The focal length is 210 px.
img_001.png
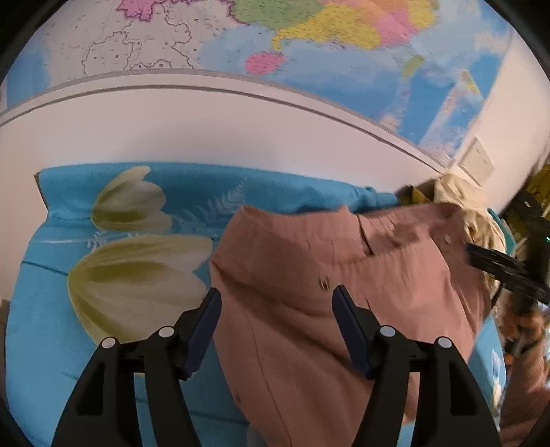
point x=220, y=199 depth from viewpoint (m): 0.263
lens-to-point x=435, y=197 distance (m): 0.340
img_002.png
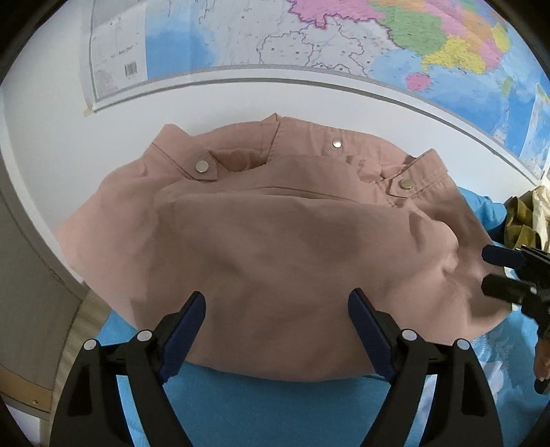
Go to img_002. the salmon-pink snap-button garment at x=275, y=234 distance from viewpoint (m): 0.155
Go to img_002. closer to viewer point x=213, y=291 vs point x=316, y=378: point x=316, y=378
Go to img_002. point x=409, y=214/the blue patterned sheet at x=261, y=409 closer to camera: blue patterned sheet at x=261, y=409
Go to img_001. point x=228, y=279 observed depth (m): 0.187
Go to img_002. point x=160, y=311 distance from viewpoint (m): 0.138
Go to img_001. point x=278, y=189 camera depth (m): 0.283
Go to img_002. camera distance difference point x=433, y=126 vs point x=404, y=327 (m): 0.092
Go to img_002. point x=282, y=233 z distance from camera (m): 0.155
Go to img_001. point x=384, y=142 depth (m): 0.275
